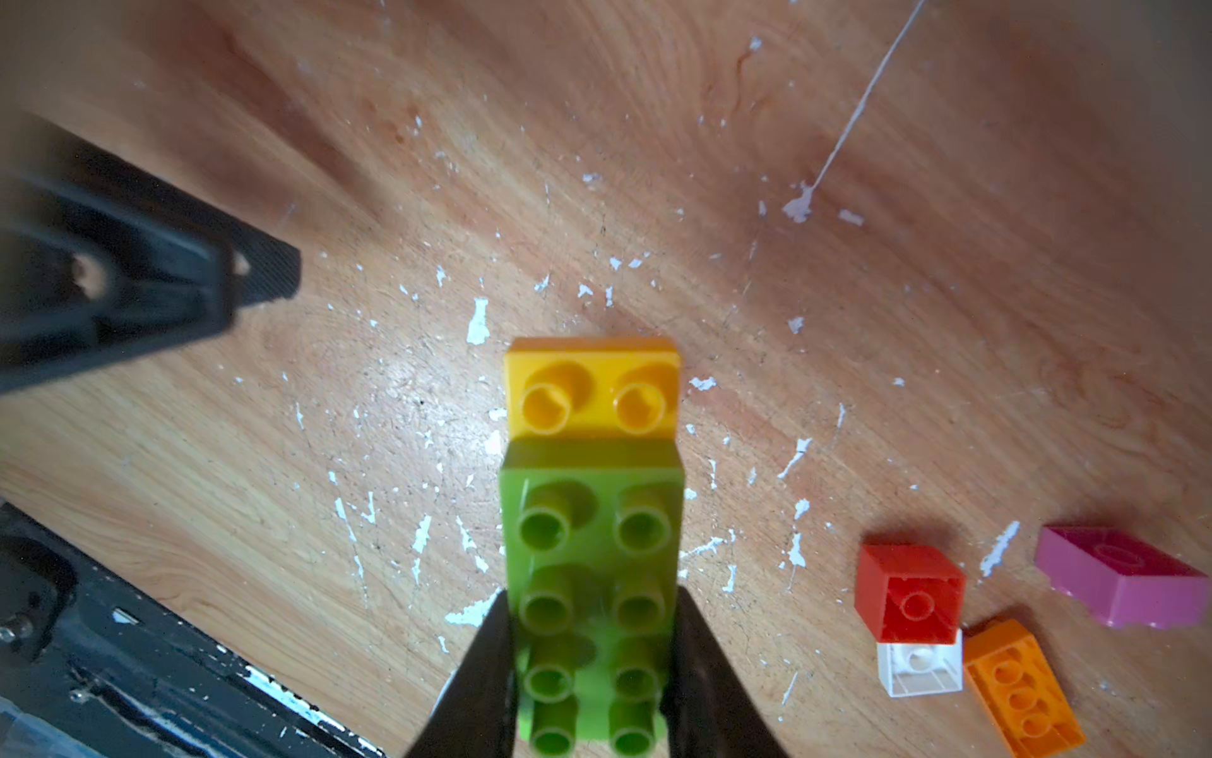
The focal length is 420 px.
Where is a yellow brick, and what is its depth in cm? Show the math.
Position in the image: (587, 388)
Edge pixels: (505, 388), (680, 388)
Size in the image = 680 - 505 = 175 px
Physical size ~ 3.1 cm
Depth = focal length * physical size / size in the image = 420 * 3.1 / 175 = 7.4 cm
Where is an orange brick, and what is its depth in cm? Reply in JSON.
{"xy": [1012, 677], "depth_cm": 19.5}
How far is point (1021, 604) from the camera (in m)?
0.199
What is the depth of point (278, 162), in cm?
17.7
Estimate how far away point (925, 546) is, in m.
0.189
